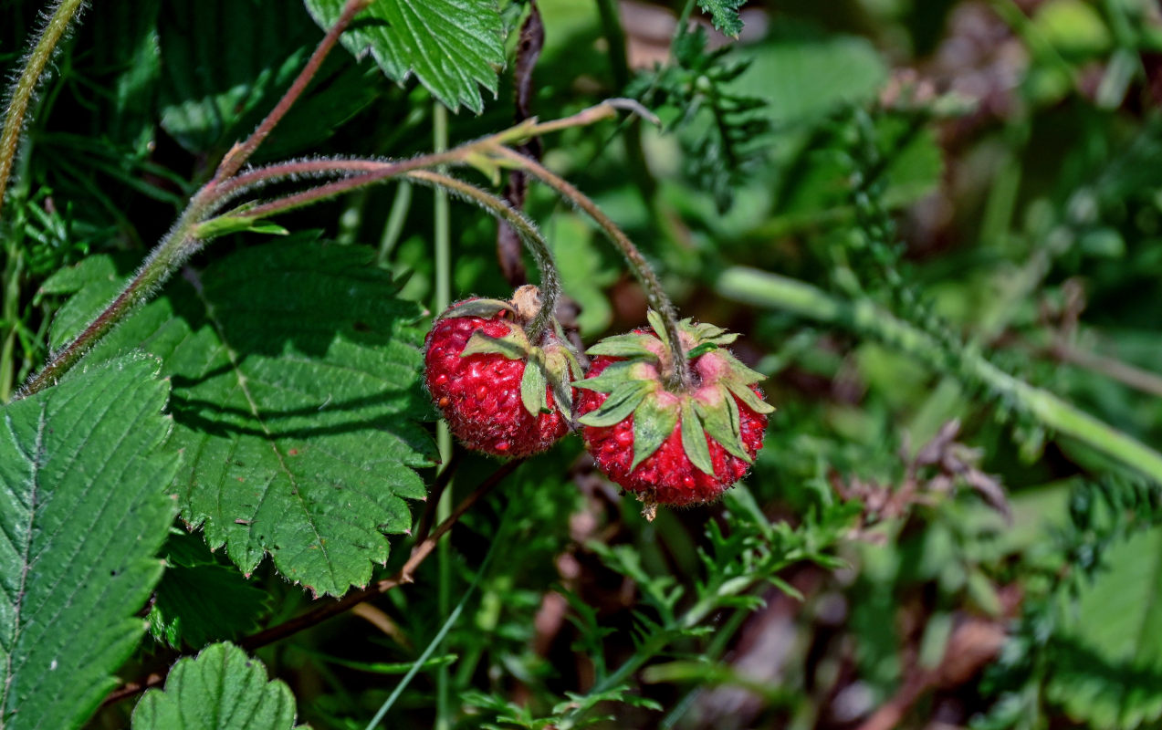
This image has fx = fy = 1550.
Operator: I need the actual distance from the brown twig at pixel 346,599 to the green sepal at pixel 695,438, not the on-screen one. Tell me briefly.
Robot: 0.032 m
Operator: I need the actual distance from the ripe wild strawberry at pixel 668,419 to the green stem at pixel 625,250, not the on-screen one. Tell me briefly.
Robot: 0.012 m
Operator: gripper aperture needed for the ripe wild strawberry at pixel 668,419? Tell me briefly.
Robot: 0.013 m, roughly.
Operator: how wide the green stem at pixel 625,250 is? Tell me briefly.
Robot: Roughly 0.001 m.
